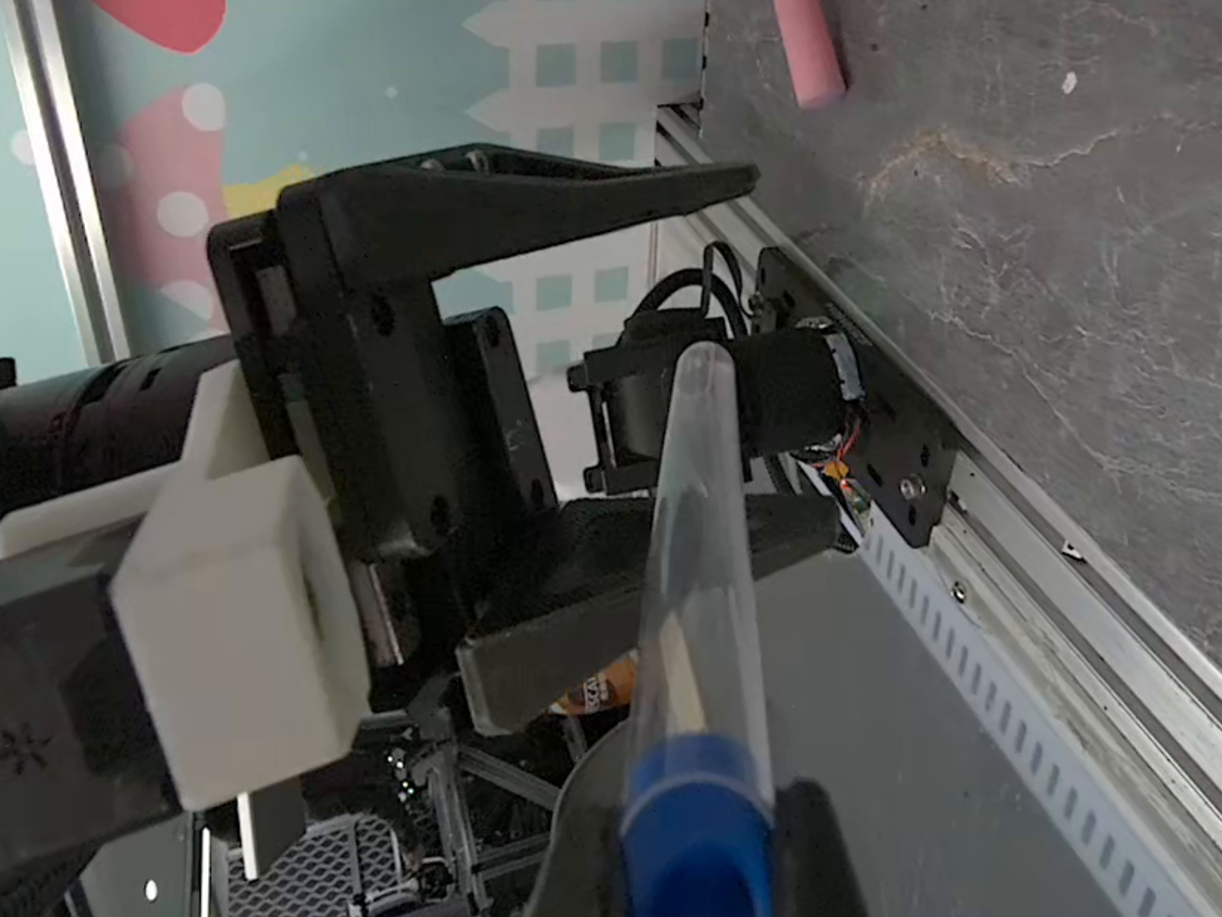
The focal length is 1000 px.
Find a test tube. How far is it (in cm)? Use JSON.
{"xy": [701, 792], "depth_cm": 9.0}
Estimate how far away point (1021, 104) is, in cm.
40.6
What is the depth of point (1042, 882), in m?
0.452
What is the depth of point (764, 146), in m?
0.633
